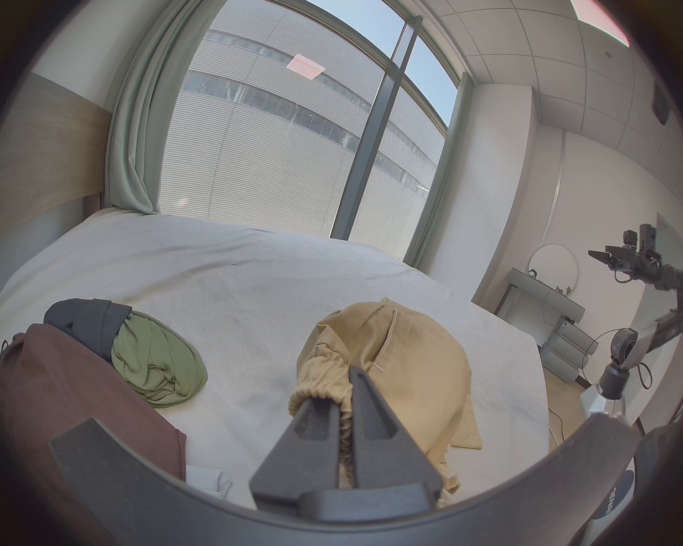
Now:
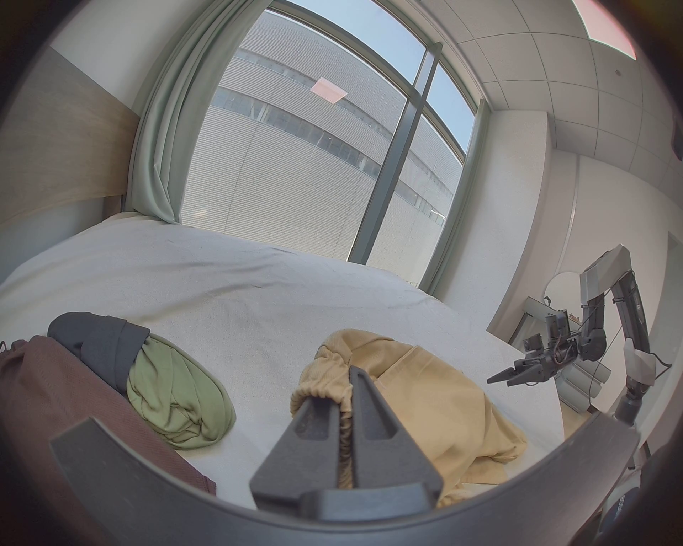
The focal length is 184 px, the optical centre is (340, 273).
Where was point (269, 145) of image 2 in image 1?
[242, 126]
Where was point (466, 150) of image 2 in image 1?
[448, 124]
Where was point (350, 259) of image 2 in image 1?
[332, 235]
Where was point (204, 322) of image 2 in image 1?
[182, 298]
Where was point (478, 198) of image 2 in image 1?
[461, 171]
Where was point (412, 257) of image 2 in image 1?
[395, 231]
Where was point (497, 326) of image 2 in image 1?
[482, 296]
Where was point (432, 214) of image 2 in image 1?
[417, 189]
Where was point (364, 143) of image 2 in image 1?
[345, 118]
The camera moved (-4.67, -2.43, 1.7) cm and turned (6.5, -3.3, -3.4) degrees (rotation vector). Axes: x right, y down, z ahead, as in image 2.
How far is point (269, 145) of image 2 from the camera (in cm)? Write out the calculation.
In image 1: (242, 126)
Lens distortion: too large to triangulate
Depth by eye ≈ 92.8 cm
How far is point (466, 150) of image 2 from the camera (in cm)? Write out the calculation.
In image 1: (448, 124)
Lens distortion: too large to triangulate
Depth by eye ≈ 168.5 cm
